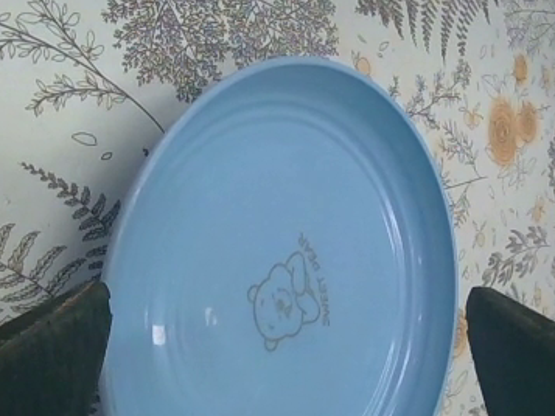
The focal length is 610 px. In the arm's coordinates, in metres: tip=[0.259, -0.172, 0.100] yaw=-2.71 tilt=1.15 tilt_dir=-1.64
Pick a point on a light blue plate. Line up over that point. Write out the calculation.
Light blue plate: pixel (282, 273)
Going straight down, the gripper lands at: (124, 288)
Gap right in the image ≈ 0.077 m
Gap up in the image ≈ 0.004 m
Image right, in the arm's axes = (cos(yaw), sin(yaw)) = (cos(-2.71), sin(-2.71)) = (-0.908, -0.418)
Image up, in the arm's axes = (-sin(yaw), cos(yaw)) = (0.418, -0.908)
Move = gap right · image right + gap up · image up = 0.077 · (-0.908, -0.418) + 0.004 · (0.418, -0.908) = (-0.068, -0.036) m
Goal = tip + move = (0.259, -0.172) + (-0.068, -0.036) = (0.191, -0.208) m
Length of the move = √((-0.068)² + (-0.036)²) = 0.077 m
Lined up to begin with (within 0.02 m)? 0.077 ≥ 0.02, so no
